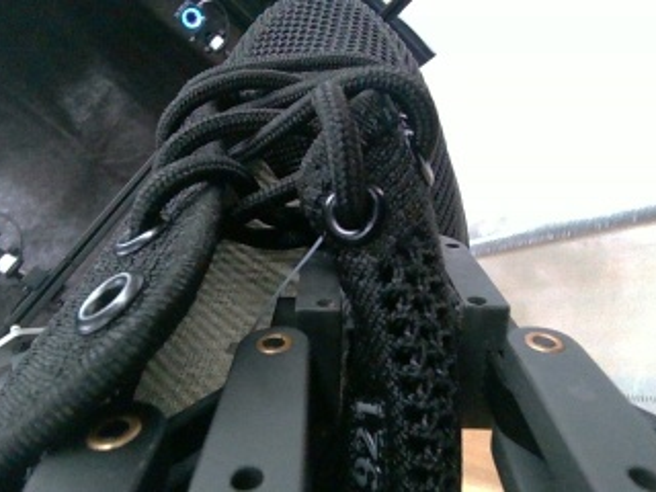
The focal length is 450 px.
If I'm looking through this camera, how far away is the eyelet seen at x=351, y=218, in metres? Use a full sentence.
The camera is separated from the eyelet seen at x=351, y=218 by 0.078 metres.
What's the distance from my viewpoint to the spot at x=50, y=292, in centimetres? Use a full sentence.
In camera coordinates, the spot at x=50, y=292 has a depth of 109.2 centimetres.
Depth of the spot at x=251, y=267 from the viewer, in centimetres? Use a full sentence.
The estimated depth of the spot at x=251, y=267 from the camera is 9.9 centimetres.
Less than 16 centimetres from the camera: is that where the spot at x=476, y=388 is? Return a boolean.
true
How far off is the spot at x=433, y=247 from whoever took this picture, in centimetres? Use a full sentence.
The estimated depth of the spot at x=433, y=247 from the camera is 8.0 centimetres.
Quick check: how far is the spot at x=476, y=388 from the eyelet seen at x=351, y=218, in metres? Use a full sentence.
distance from the spot at x=476, y=388 to the eyelet seen at x=351, y=218 is roughly 0.038 metres
